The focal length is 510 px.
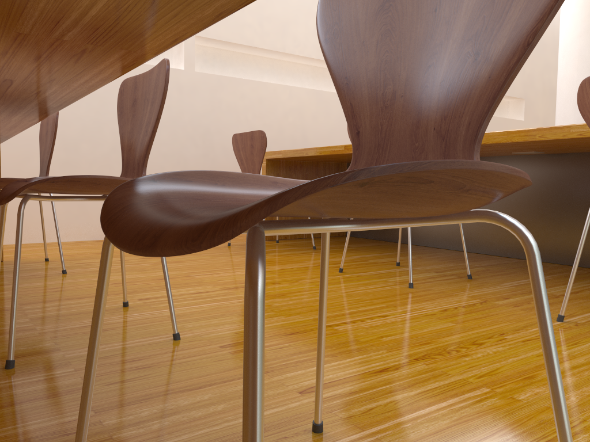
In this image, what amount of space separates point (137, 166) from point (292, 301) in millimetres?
668

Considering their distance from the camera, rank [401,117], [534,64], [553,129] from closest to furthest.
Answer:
[401,117] < [553,129] < [534,64]

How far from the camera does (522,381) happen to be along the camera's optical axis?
101cm

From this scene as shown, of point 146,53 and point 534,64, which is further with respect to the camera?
point 534,64

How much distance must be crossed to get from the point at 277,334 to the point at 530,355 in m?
0.60

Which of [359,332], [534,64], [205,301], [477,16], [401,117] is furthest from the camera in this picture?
[534,64]

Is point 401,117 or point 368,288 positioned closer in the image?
point 401,117

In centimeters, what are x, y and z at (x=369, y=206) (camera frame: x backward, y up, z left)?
(-35, 1, -5)

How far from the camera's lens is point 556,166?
101 inches

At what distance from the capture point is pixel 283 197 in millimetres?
287

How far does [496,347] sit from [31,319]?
1.23 meters

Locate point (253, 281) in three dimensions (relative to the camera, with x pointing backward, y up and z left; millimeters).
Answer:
(-291, -35, 24)

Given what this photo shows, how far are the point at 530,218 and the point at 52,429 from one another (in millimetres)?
2524

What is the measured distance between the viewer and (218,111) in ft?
12.7

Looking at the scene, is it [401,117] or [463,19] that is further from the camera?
[401,117]

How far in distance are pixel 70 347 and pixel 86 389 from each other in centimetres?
70

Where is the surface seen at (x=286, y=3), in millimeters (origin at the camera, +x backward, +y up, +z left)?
(-4159, 1775, 73)

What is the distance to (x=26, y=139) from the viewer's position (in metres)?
3.14

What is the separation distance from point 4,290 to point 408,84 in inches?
67.1

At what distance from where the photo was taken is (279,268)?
2344mm

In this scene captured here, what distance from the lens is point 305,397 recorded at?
0.92 m

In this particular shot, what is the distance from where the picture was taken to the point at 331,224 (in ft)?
1.62

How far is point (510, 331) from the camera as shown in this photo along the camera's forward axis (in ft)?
4.46
